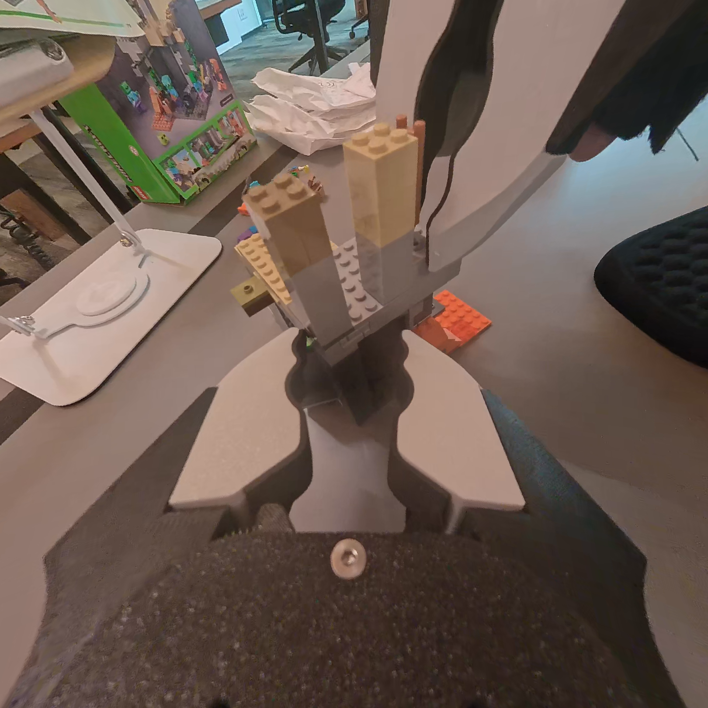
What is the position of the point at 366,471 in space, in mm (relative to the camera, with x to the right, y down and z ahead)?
(8, 73, 185)

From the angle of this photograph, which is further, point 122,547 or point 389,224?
point 389,224

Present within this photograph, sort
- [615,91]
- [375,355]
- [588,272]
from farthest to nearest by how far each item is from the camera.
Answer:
[588,272] → [375,355] → [615,91]

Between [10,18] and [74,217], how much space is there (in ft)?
8.787

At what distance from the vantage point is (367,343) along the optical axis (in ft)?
0.486

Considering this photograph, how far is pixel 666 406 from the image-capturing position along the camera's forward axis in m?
0.176

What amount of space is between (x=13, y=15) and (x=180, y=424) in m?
0.306

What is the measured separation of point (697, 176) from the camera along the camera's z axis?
0.280m

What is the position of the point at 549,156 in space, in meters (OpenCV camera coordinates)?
(0.051, -0.052, 0.078)

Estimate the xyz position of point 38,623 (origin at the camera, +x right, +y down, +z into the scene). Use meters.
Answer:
(-0.179, 0.152, 0.168)

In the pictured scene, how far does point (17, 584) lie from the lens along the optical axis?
0.181m

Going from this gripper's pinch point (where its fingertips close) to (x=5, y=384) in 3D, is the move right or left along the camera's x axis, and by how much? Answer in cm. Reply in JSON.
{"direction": "left", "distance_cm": 32.8}

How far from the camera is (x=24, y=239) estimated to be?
3.642 ft

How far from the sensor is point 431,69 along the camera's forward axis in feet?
0.302

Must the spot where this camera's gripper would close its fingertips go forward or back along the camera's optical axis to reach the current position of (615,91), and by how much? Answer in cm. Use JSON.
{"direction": "back", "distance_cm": 7.8}

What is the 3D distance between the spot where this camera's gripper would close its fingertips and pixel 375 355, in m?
0.024

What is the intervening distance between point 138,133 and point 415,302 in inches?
16.81

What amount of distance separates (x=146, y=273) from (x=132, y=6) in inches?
11.48

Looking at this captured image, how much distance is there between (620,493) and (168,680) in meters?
0.206

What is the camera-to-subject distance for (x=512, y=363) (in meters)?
0.208

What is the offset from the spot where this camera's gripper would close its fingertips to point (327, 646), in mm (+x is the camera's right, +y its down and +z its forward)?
(-2, 49, -104)

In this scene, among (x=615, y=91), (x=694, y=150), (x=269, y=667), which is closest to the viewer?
(x=269, y=667)

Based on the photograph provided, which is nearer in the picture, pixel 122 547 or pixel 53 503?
pixel 122 547

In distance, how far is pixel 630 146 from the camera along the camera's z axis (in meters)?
0.323

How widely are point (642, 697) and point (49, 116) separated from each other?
1689 millimetres

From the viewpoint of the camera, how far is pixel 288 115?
0.465 metres

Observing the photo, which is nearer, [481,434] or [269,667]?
[269,667]
